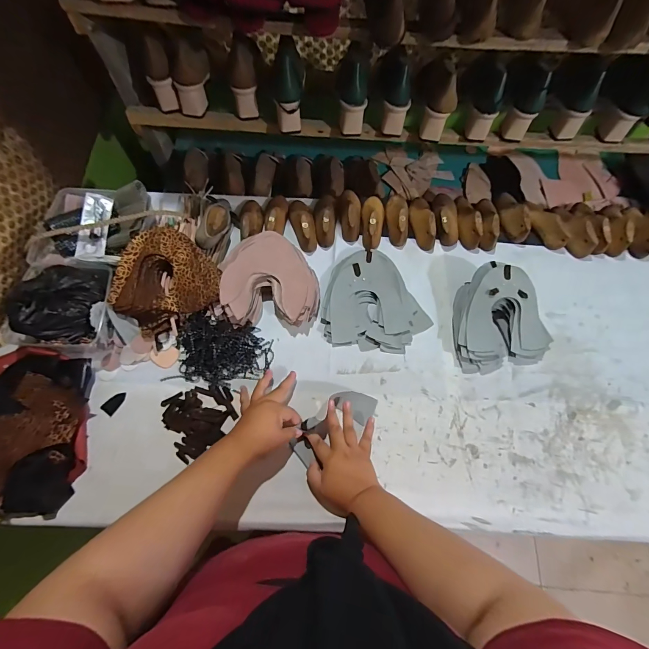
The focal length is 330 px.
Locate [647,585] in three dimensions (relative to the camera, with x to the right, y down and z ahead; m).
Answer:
(1.124, 0.908, 1.159)

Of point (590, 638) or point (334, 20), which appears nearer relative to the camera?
point (590, 638)

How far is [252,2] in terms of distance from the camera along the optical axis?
52.2 cm

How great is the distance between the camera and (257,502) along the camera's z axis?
54.2 centimetres

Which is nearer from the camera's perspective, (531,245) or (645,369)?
(645,369)

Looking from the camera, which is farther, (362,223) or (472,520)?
(362,223)

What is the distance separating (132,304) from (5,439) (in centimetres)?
28.9

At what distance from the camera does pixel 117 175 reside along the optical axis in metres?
1.059

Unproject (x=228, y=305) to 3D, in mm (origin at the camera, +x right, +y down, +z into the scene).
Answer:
(-183, -37, 631)

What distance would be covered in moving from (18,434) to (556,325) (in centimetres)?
101.3

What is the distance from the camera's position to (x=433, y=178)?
3.374 feet

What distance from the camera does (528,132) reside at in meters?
0.783

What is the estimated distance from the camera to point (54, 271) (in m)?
0.610

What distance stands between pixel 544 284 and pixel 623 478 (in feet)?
1.267

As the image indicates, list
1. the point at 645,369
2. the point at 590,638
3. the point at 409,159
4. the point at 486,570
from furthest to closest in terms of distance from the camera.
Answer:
1. the point at 409,159
2. the point at 645,369
3. the point at 486,570
4. the point at 590,638

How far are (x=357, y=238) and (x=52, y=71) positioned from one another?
2.526ft

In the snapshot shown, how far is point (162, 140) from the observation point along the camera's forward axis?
35.06 inches

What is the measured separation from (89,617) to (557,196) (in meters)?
1.345

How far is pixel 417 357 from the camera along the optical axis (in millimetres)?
654

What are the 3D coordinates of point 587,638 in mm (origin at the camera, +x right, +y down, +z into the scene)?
(176, 210, 223)

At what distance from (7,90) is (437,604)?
1.093 m

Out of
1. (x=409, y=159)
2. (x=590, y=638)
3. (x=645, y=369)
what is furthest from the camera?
(x=409, y=159)

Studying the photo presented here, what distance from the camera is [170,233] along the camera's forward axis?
65.1 cm
